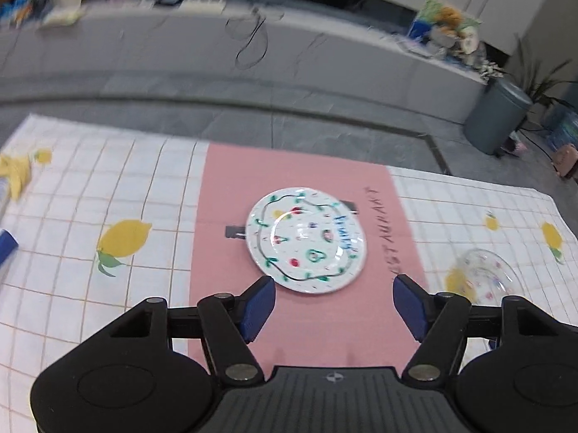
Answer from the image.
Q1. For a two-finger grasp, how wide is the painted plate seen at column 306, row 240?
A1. 14.4 cm.

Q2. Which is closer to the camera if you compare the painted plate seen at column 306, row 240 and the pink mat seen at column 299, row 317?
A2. The pink mat.

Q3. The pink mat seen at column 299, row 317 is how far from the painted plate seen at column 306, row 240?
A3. 9.3 cm.

